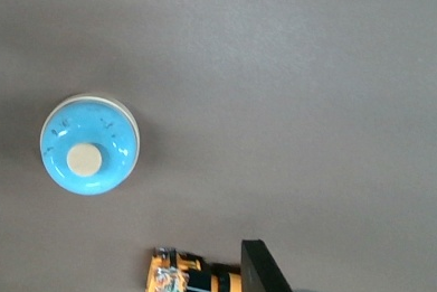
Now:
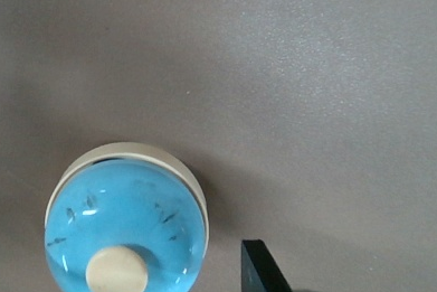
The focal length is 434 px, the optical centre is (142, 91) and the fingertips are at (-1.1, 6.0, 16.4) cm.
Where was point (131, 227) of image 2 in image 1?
[88, 133]
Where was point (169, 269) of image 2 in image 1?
[115, 155]
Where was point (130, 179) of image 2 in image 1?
[84, 108]
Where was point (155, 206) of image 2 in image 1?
[100, 120]
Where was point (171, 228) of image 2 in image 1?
[111, 131]
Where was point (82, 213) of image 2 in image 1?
[60, 131]
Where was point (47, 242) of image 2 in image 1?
[43, 154]
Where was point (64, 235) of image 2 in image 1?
[52, 145]
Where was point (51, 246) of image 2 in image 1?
[46, 154]
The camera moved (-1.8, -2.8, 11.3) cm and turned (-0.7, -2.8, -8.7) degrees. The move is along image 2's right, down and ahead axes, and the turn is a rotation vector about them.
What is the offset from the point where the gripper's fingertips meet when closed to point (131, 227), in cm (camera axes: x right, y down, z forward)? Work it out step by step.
Match in image 1: (88, 133)
Lens distortion: small
Corrected for the turn = (88, 133) rotated by (0.7, 2.8, 8.7) degrees = (104, 120)
Disparity in y = 120 - 227 = -107 px
Pixels from centre = 120 - 91 = 29 px
Depth = (focal length * move down - pixels from centre * move ahead) / disparity = (434 * (-2.8) - 29 * 11.3) / (-107) = (-1215.2 - 327.7) / (-107) = -1542.9 / (-107) = 14.4 cm
Right of the camera = (x - centre x) * depth / focal length = (131 - 142) * 14.4 / 434 = -0.4 cm
Down from the camera = (y - centre y) * depth / focal length = (227 - 91) * 14.4 / 434 = 4.5 cm
Offset = (right, down, depth) - fingertips = (-0.4, 4.5, 14.4) - (-1.1, 6.0, 16.4) = (0.7, -1.5, -2.0) cm
Between the fingers? maybe
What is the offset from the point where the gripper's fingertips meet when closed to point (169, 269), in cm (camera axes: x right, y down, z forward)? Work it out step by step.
Match in image 1: (115, 155)
Lens distortion: small
Corrected for the turn = (115, 155) rotated by (0.7, 2.8, 8.7) degrees = (127, 146)
Disparity in y = 146 - 269 = -123 px
Pixels from centre = 146 - 91 = 55 px
Depth = (focal length * move down - pixels from centre * move ahead) / disparity = (434 * (-2.8) - 55 * 11.3) / (-123) = (-1215.2 - 621.5) / (-123) = -1836.7 / (-123) = 14.9 cm
Right of the camera = (x - centre x) * depth / focal length = (169 - 142) * 14.9 / 434 = 0.9 cm
Down from the camera = (y - centre y) * depth / focal length = (269 - 91) * 14.9 / 434 = 6.1 cm
Offset = (right, down, depth) - fingertips = (0.9, 6.1, 14.9) - (-1.1, 6.0, 16.4) = (2.0, 0.1, -1.5) cm
Between the fingers? maybe
